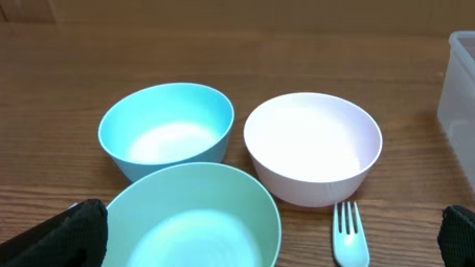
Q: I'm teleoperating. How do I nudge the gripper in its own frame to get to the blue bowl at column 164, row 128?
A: 4.6 in left, then 4.6 in down, then 9.3 in forward
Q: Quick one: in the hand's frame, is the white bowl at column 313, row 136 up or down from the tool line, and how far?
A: 4.6 in down
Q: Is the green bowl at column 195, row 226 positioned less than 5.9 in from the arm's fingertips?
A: no
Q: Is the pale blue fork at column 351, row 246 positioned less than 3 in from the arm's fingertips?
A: no
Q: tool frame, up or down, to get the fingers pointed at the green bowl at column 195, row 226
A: down
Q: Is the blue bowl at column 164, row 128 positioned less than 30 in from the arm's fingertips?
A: yes
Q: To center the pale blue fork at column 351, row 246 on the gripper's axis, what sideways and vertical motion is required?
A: 2.2 in right, then 5.3 in down
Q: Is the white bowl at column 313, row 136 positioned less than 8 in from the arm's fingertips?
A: no
